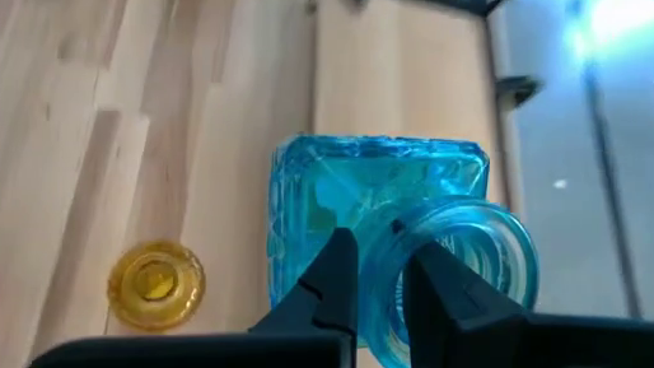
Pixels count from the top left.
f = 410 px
(1) What depth would a depth sensor at the camera report for the cyan vase at (378, 208), in centimeters? Use a full sentence.
Solution: Seen from the camera, the cyan vase at (378, 208) lies at a depth of 11.0 centimeters.
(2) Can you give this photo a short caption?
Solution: Gripper over blue glassware on a wooden surface
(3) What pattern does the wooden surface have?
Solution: Wood grain in joined strips
(4) Camera distance of the surface at (585, 175), in centimeters? Use a full sentence.
Solution: The surface at (585, 175) lies at roughly 170.9 centimeters from the camera.
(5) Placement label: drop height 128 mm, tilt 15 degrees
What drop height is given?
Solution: The drop height given is 128 mm.
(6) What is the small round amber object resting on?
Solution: The small round amber object is resting on the wooden surface.
(7) does the surface at (192, 122) exceed 74 centimeters in distance from the camera
Solution: No
